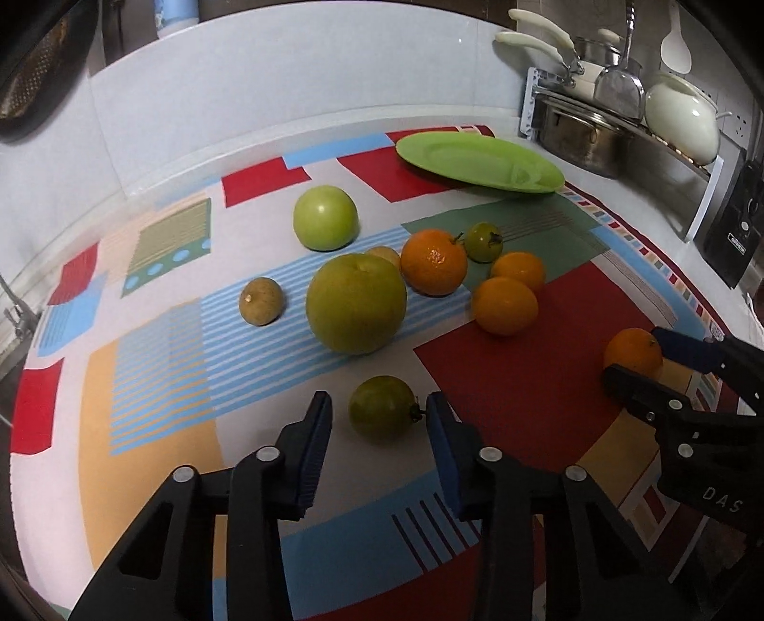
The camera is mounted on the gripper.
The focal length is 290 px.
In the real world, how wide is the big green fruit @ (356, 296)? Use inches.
About 1.8 inches, judging by the image.
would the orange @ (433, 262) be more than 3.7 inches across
No.
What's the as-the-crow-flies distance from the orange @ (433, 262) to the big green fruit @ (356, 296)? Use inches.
Approximately 2.2 inches.
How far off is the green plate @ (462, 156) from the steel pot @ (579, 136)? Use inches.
Around 10.1 inches, point to point.
